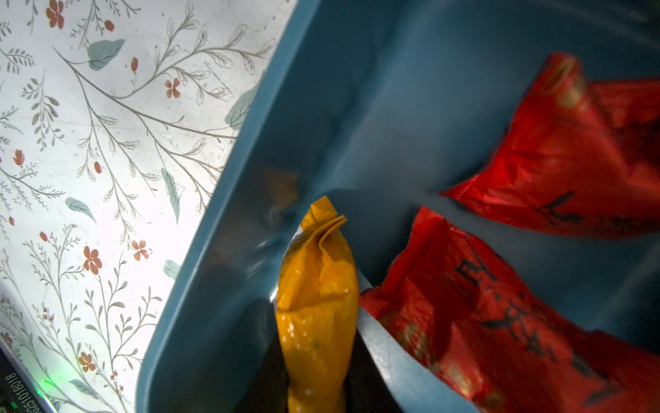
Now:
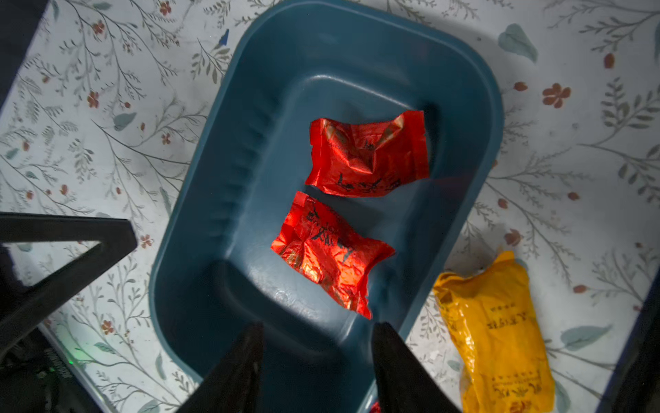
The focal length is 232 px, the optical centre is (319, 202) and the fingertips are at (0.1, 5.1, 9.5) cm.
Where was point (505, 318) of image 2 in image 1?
out of view
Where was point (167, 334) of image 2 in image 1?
out of view
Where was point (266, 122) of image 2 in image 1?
[369, 67]
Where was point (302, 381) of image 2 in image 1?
out of view
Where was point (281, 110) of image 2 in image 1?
[396, 46]
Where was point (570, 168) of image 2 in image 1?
out of view
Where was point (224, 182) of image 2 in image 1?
[283, 176]
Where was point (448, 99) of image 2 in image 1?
out of view
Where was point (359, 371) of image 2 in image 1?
out of view
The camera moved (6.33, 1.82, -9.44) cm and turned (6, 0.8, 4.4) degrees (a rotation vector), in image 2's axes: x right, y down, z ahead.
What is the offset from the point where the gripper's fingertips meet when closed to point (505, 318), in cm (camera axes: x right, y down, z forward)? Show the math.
In image 1: out of view, so can't triangulate
Estimated depth ≈ 14.1 cm
Right of the camera ≈ 11.4 cm
Down from the camera ≈ 6.6 cm
From the fingertips = (right, down, depth) - fingertips = (11.4, 6.6, 14.1) - (0.1, 5.1, 9.5) = (11.3, 1.5, 4.6) cm
Would the fingertips close on that exact spot? no
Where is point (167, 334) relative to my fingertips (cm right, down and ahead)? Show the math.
In image 1: out of view, so can't triangulate
Estimated depth ≈ 16.2 cm
Right of the camera ≈ -10.7 cm
Down from the camera ≈ 8.6 cm
From the fingertips = (right, down, depth) - fingertips = (-10.7, 8.6, 16.2) - (0.1, 5.1, 9.5) = (-10.8, 3.5, 6.7) cm
Would the fingertips close on that exact spot? no
